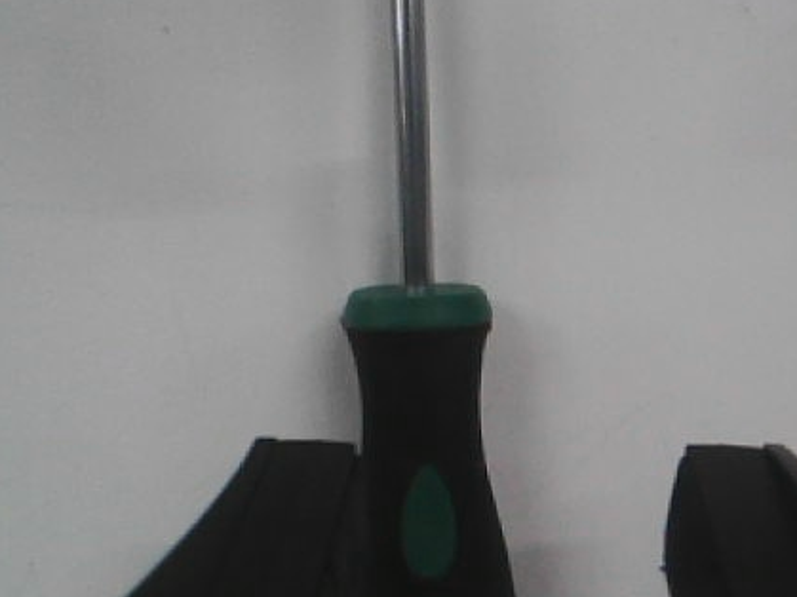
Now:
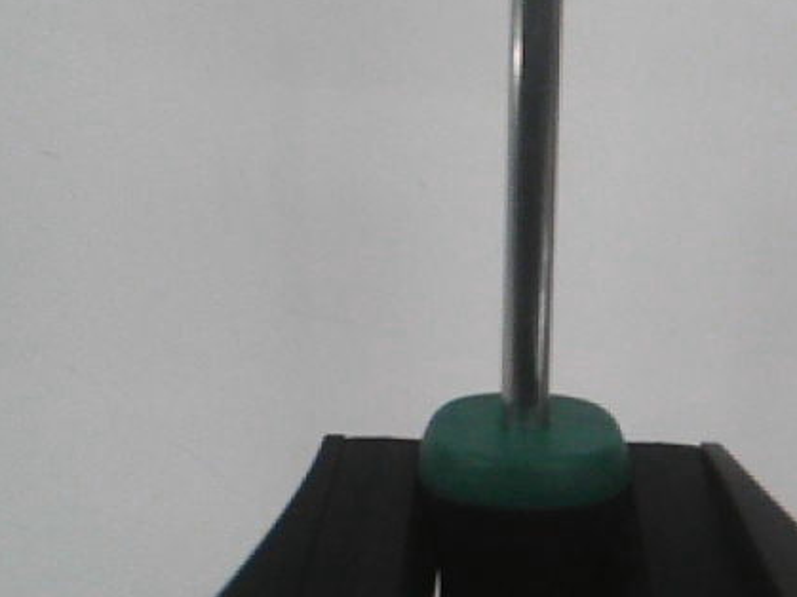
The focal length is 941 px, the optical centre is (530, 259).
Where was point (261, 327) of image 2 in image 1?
out of view
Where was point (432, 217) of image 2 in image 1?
[169, 68]
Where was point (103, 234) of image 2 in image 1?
out of view
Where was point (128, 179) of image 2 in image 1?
out of view
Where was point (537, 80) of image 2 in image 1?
moved
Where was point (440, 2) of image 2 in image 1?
out of view
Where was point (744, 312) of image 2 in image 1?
[576, 155]
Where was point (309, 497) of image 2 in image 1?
on the gripper
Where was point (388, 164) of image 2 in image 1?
[100, 2]
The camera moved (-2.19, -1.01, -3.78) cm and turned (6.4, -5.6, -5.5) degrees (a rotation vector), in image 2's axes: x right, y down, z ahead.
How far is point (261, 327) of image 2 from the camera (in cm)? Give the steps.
Same point in image 1: out of view, so can't triangulate
Estimated depth ≈ 21.0 cm
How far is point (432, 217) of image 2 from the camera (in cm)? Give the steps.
Same point in image 1: (169, 68)
Lens distortion: small
Without the rotation = (169, 68) rotated by (-6.4, 5.6, 5.5) degrees = (290, 152)
Disparity in x = 290 - 432 = -142 px
Pixels from centre = 290 - 530 = -240 px
Depth = (focal length · move right - pixels from centre · move ahead) / disparity = (941 · (-2.19) - (-240) · (-3.78)) / (-142) = (-2060.79 - 907.2) / (-142) = -2967.99 / (-142) = 20.9 cm
